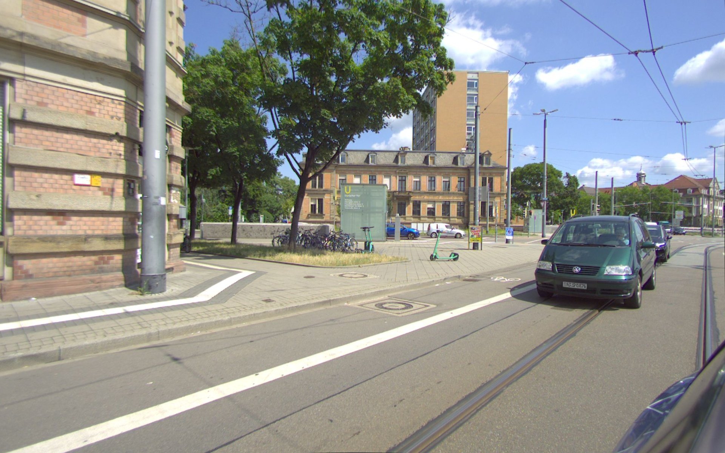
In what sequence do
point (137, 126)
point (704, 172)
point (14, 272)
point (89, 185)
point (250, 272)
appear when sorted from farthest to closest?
point (704, 172), point (250, 272), point (137, 126), point (89, 185), point (14, 272)

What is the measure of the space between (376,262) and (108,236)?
8.07 meters

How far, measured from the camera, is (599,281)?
22.2 feet

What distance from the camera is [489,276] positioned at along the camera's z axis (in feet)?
35.3

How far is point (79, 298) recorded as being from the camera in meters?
6.06

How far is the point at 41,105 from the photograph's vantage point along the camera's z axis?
614cm

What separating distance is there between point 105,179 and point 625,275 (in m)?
9.48

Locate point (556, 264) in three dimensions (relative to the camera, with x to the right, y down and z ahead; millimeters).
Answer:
(4191, 851, 7924)

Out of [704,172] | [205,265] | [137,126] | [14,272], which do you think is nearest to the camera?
[14,272]

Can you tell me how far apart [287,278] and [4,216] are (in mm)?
5078

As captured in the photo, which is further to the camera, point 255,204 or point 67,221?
point 255,204

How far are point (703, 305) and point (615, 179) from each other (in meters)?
78.8

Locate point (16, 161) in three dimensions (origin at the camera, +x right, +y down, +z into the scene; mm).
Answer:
(-5333, -920, 5864)

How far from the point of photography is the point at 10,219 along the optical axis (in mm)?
5935

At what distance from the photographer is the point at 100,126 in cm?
666

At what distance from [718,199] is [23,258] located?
84059 mm

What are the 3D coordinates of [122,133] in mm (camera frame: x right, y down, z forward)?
(-4339, -1572, 6929)

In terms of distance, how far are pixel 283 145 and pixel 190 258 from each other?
5.31 m

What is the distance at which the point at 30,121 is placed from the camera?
19.5 ft

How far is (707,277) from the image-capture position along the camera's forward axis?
11.0 meters

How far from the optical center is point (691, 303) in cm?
720

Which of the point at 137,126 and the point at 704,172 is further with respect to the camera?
the point at 704,172

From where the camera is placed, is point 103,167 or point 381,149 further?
point 381,149
